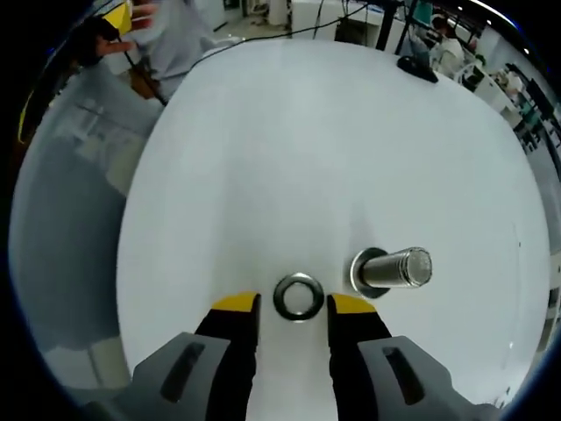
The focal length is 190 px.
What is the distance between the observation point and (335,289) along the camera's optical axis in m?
0.12

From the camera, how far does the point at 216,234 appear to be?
138mm

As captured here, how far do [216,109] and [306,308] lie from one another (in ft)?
0.74

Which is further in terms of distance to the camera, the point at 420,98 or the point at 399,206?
the point at 420,98

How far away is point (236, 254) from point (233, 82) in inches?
9.24

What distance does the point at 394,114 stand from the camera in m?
0.18

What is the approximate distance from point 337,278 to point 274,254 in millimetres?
49

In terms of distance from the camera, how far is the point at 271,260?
0.13m

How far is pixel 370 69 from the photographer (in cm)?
22.3

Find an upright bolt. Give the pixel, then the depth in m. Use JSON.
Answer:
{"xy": [390, 269], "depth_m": 0.076}

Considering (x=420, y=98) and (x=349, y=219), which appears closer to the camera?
(x=349, y=219)

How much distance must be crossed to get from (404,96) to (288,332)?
328 millimetres

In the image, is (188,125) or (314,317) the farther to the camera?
(188,125)

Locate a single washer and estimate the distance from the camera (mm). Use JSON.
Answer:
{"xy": [298, 297], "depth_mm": 121}

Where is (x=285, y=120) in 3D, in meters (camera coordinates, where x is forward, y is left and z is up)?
(0.175, 0.002, 0.097)

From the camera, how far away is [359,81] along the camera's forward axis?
0.676 ft

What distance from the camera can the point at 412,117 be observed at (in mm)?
182

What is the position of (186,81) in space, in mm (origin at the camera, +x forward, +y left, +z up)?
(226, 175, 232)

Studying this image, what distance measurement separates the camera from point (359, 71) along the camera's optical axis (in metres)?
0.22
